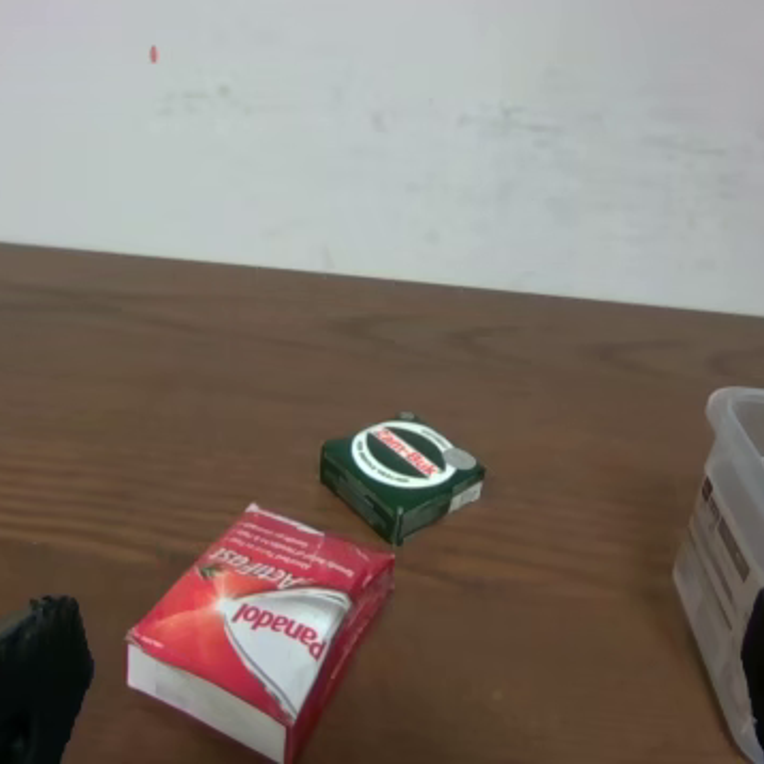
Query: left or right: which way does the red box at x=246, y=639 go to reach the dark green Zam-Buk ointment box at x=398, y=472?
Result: right
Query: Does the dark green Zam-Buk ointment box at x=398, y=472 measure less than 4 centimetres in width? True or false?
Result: False
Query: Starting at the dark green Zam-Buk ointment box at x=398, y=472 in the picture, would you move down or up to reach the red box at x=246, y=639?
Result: down
